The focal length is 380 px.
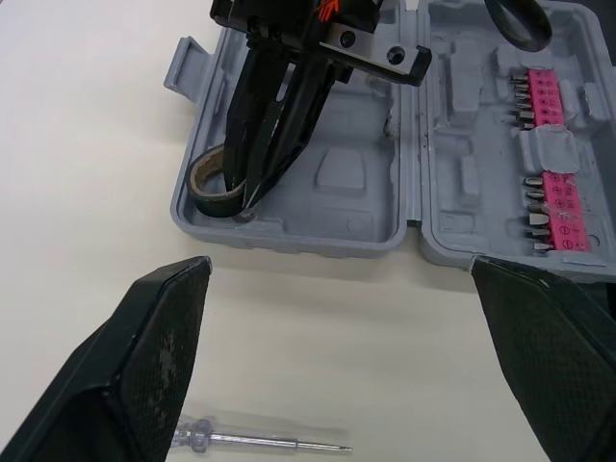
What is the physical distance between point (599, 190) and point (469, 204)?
7.7 centimetres

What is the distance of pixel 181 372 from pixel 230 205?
0.12m

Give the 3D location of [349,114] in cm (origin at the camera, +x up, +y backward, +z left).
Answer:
(7.4, -23.4, -2.5)

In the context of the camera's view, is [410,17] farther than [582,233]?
Yes

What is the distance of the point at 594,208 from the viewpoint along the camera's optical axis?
0.680ft

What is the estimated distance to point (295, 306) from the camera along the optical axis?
192mm

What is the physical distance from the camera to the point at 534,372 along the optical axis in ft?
0.24

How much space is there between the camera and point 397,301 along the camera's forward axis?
0.630 feet

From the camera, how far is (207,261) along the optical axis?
9.7cm

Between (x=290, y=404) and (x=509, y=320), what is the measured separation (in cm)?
12.2

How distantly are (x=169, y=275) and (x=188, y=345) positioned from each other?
0.02m

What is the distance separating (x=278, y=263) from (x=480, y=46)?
0.668 feet

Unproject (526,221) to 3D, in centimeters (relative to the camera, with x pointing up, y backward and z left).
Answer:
(0.7, -20.4, -11.8)

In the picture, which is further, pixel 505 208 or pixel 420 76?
pixel 505 208

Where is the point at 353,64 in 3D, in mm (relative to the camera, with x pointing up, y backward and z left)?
(64, -142, -17)

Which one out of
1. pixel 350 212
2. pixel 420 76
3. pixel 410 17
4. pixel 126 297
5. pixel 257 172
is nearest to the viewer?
pixel 126 297

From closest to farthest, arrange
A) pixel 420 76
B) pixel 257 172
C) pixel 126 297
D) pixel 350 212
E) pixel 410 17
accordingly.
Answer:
pixel 126 297
pixel 420 76
pixel 257 172
pixel 350 212
pixel 410 17

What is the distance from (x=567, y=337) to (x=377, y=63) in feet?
0.36

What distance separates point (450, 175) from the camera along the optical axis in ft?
0.70

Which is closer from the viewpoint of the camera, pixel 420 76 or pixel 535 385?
pixel 535 385

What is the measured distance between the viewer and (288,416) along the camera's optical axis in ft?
0.57

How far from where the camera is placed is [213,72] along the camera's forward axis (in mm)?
232

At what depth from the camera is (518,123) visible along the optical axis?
229mm
